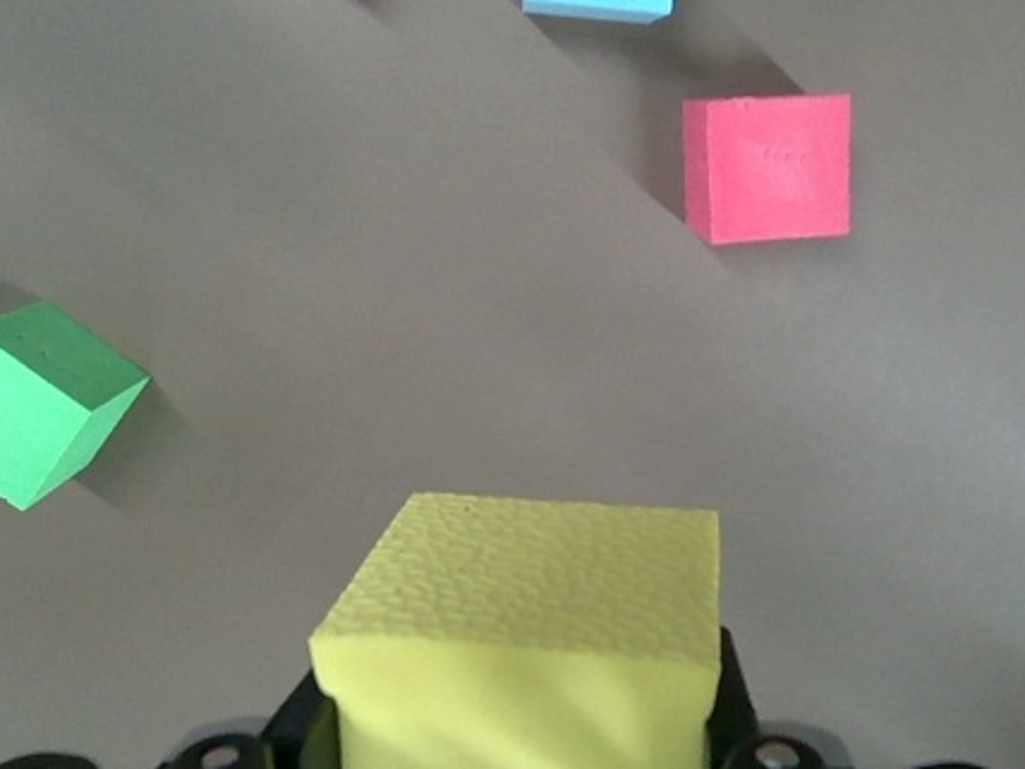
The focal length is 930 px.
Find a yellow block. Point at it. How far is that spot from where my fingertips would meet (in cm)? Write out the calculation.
Where the fingertips would meet: pixel (531, 706), depth ~ 16.4 cm
Yellow block: pixel (516, 657), depth ~ 12.6 cm
Ahead = object depth - fingertip depth = 12.6 - 16.4 = -3.8 cm
Right of the fingertips ~ 0.0 cm
Down from the fingertips ~ -2.1 cm
Total distance = sqrt(ahead**2 + right**2 + down**2) = sqrt((-3.8)**2 + 0.0**2 + (-2.1)**2) = 4.3 cm
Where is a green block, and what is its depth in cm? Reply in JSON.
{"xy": [32, 394], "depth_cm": 39.8}
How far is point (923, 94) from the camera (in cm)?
44.8
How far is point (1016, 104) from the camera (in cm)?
45.3
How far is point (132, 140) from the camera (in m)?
0.430
